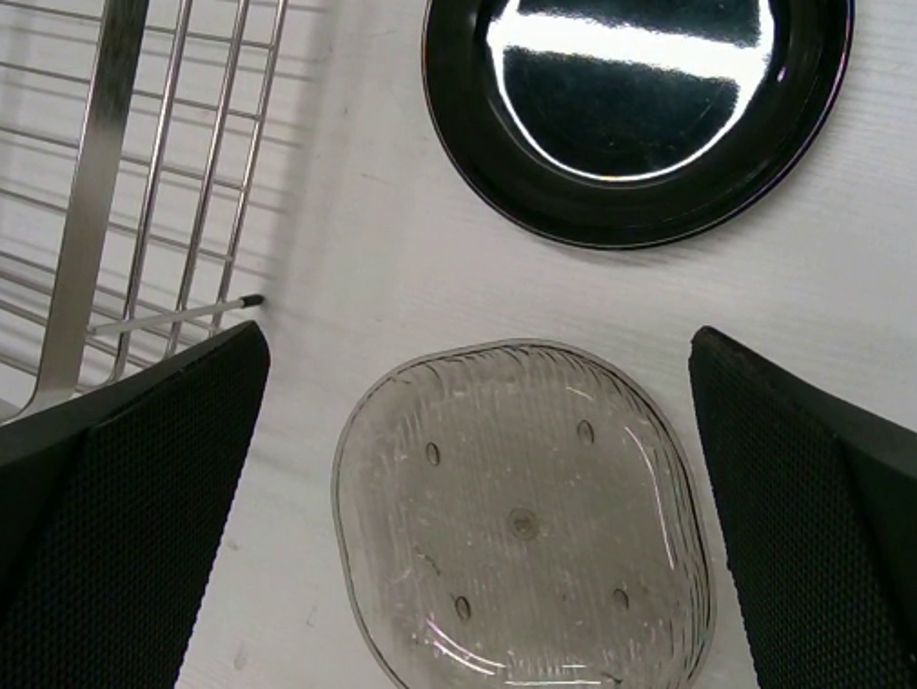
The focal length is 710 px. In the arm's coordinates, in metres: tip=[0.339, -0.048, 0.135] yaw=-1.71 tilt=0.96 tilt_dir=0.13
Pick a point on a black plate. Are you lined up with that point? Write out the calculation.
Black plate: pixel (641, 17)
Spot straight below the gripper: (608, 316)
Error right in the picture ≈ 0.014 m
Error up in the picture ≈ 0.106 m
Picture right, in the arm's axes = (cos(yaw), sin(yaw)) = (cos(-1.71), sin(-1.71)) = (-0.139, -0.990)
Picture up, in the arm's axes = (-sin(yaw), cos(yaw)) = (0.990, -0.139)
Move = error right × picture right + error up × picture up = 0.014 × (-0.139, -0.990) + 0.106 × (0.990, -0.139) = (0.103, -0.029) m
Target = tip + move = (0.339, -0.048) + (0.103, -0.029) = (0.442, -0.077) m
Length of the move = √(0.103² + (-0.029)²) = 0.107 m
Lined up (within 0.02 m)? 0.107 ≥ 0.02, so no
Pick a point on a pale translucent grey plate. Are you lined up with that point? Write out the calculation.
Pale translucent grey plate: pixel (516, 511)
Spot straight below the gripper: (608, 316)
Error right in the picture ≈ -0.037 m
Error up in the picture ≈ -0.078 m
Picture right, in the arm's axes = (cos(yaw), sin(yaw)) = (cos(-1.71), sin(-1.71)) = (-0.139, -0.990)
Picture up, in the arm's axes = (-sin(yaw), cos(yaw)) = (0.990, -0.139)
Move = error right × picture right + error up × picture up = -0.037 × (-0.139, -0.990) + (-0.078) × (0.990, -0.139) = (-0.072, 0.047) m
Target = tip + move = (0.339, -0.048) + (-0.072, 0.047) = (0.267, -0.001) m
Length of the move = √((-0.072)² + 0.047²) = 0.086 m
Lined up (within 0.02 m)? 0.086 ≥ 0.02, so no
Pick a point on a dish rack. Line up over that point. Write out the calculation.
Dish rack: pixel (48, 93)
Spot straight below the gripper: (608, 316)
Error right in the picture ≈ -0.301 m
Error up in the picture ≈ 0.110 m
Picture right, in the arm's axes = (cos(yaw), sin(yaw)) = (cos(-1.71), sin(-1.71)) = (-0.139, -0.990)
Picture up, in the arm's axes = (-sin(yaw), cos(yaw)) = (0.990, -0.139)
Move = error right × picture right + error up × picture up = -0.301 × (-0.139, -0.990) + 0.110 × (0.990, -0.139) = (0.151, 0.283) m
Target = tip + move = (0.339, -0.048) + (0.151, 0.283) = (0.490, 0.235) m
Length of the move = √(0.151² + 0.283²) = 0.321 m
Lined up to begin with (within 0.02 m)? 0.321 ≥ 0.02, so no
